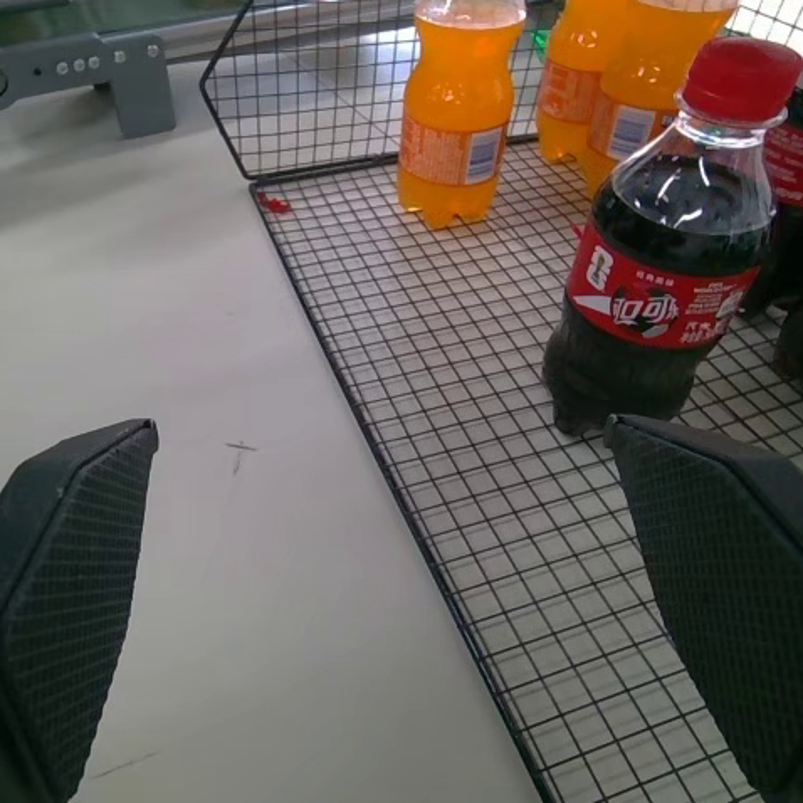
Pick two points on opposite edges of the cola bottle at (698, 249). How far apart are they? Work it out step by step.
Actual size ≈ 6.1 cm
Opposite edges: (592, 207), (756, 272)
Size in pixels = √((756 - 592)² + (272 - 207)²) = 176 px
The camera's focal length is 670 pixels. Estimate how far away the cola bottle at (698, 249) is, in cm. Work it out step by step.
Distance = focal length × actual size / size in pixels = 670 × 6.1 / 176 = 23.2 cm
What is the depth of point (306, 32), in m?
0.524
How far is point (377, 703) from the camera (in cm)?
21.8
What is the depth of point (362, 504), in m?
0.272
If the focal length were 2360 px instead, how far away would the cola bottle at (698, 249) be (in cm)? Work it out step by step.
Distance = focal length × actual size / size in pixels = 2360 × 6.1 / 176 = 81.8 cm
